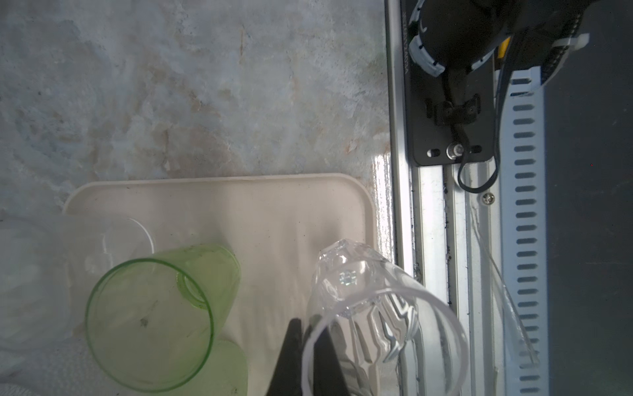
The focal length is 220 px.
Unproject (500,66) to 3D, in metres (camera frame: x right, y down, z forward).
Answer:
(0.163, -0.110, 0.192)

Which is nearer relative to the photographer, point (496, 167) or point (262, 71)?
point (496, 167)

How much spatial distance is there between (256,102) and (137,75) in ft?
0.35

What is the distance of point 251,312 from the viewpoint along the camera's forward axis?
0.20 meters

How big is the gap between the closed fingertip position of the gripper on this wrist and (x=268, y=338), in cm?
13.6

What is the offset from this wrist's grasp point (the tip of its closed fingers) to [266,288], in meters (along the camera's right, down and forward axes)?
(-0.041, 0.023, 0.110)

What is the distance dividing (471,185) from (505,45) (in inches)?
4.52

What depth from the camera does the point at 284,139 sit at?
19.9cm

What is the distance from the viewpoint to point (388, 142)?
19.9cm

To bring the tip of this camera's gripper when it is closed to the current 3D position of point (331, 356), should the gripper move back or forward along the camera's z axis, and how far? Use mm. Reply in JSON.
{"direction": "back", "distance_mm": 23}

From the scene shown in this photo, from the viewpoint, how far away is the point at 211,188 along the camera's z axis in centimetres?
19.9

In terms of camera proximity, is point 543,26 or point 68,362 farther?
point 68,362

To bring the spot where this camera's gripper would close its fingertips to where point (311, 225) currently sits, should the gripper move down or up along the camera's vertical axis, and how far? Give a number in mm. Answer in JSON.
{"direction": "up", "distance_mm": 31}

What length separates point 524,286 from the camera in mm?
203

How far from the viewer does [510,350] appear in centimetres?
20.6

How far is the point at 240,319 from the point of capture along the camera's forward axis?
20.6 cm

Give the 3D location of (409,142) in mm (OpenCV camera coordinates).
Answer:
(86, -49, 195)

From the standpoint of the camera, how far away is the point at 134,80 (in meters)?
0.20

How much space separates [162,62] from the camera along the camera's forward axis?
19.7cm

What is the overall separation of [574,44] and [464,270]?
198 mm

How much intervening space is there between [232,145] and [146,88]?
9.0 cm

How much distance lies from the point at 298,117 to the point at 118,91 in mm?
163

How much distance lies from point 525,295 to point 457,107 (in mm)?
172

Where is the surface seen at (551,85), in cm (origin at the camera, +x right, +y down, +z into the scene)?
(20.8, -9.4, 19.2)
